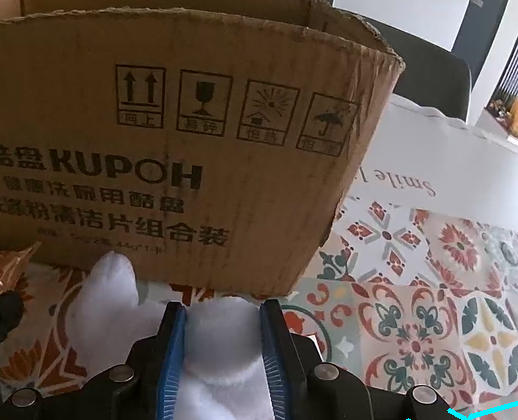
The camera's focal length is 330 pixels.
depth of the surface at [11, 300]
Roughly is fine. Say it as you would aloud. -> Eleven centimetres.
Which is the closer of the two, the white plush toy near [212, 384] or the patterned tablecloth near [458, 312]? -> The white plush toy.
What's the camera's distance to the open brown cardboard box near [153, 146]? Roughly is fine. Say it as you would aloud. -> Twelve centimetres.
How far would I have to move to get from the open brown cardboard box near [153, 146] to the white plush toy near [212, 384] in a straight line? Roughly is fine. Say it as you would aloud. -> Nine centimetres.
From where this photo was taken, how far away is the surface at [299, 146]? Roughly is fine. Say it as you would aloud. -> Twelve centimetres.
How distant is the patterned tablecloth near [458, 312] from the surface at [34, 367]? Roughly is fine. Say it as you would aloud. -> Thirty centimetres.
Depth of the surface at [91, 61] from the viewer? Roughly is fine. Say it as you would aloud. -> Nine centimetres.
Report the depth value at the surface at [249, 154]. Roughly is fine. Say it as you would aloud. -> Twelve centimetres.
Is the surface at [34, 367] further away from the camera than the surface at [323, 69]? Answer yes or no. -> Yes.
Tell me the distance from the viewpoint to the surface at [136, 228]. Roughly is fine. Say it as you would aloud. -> Fifteen centimetres.
